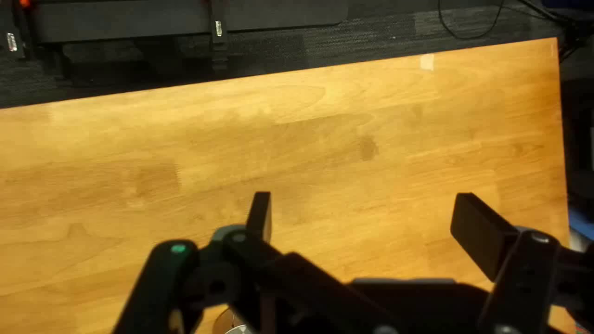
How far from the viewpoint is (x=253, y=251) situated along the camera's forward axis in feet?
0.350

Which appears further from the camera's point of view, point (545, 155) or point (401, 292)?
point (545, 155)

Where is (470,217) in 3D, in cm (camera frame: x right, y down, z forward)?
(7.3, 2.1, 14.4)

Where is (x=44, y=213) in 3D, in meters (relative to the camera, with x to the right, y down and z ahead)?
(-0.319, 0.057, 0.428)

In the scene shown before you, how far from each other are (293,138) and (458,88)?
282mm

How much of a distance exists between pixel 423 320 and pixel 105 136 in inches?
18.04

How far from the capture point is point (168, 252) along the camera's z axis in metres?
0.104

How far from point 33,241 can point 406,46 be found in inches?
51.38

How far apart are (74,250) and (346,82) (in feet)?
1.421

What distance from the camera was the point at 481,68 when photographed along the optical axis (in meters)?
0.553

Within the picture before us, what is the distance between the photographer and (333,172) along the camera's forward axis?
51.0 centimetres

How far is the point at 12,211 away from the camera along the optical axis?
42.1 centimetres

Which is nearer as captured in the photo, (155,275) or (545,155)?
(155,275)

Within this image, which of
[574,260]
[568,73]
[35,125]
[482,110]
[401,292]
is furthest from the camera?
[568,73]

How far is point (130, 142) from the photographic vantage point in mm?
444

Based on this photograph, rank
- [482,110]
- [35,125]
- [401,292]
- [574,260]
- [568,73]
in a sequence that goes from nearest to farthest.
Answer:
[401,292], [574,260], [35,125], [482,110], [568,73]

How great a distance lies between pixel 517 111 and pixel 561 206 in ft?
0.644

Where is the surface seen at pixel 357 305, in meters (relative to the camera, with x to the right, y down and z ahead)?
(0.013, 0.030, 0.076)

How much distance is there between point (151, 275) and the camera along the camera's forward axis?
94mm

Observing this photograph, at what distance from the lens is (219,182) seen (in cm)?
47.3

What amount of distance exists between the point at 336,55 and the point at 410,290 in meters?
1.257

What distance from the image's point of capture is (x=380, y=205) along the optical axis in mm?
531

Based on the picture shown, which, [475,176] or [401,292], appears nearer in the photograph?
[401,292]
